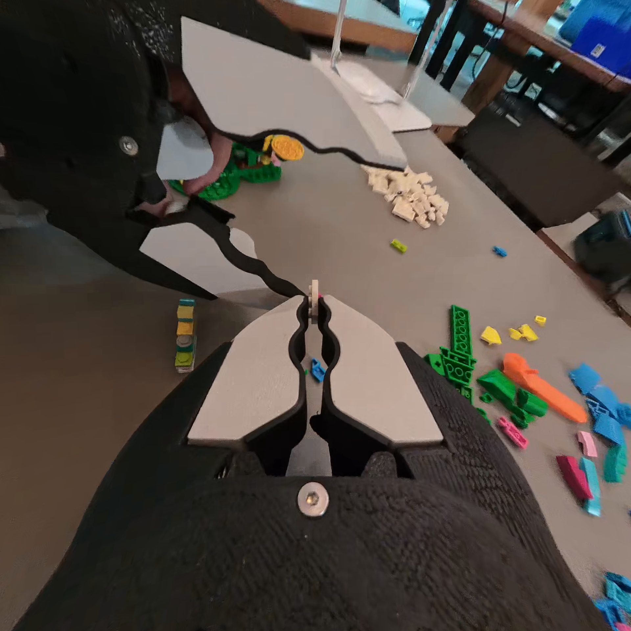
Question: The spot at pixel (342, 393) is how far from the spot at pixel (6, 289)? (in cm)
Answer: 21.3 cm

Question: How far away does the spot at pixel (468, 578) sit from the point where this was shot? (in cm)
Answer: 4.1 cm

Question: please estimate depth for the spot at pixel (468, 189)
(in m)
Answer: 0.364 m

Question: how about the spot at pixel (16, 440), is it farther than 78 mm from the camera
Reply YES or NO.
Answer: YES

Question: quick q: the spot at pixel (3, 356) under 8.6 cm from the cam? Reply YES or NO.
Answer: NO

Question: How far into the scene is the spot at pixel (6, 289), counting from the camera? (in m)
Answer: 0.159 m

